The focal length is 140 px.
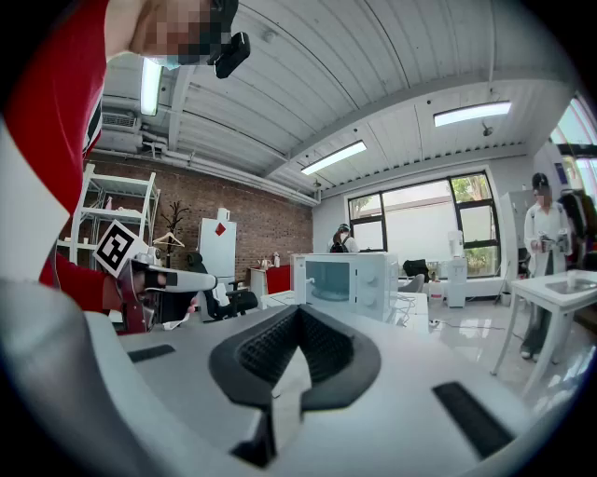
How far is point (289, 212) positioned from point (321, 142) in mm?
2033

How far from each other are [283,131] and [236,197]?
5.041 ft

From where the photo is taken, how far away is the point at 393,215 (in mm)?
2891

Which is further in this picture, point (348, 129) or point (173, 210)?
point (173, 210)

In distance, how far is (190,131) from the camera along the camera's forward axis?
1578mm

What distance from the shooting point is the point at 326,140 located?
5.912ft

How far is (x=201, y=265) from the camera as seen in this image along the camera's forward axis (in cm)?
144.5

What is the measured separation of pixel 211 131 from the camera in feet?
5.53

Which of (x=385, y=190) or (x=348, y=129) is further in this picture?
(x=385, y=190)

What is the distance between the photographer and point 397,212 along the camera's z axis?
9.228ft

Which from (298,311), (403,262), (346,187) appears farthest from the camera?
(346,187)

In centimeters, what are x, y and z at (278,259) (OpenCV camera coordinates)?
(-40.5, 54.4, 301.8)

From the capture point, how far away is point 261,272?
2.42m

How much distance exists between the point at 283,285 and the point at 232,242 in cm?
120.4

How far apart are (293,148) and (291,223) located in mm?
1846

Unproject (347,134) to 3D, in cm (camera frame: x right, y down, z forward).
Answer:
(80.7, -160.2, 190.2)

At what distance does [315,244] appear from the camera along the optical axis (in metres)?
4.11
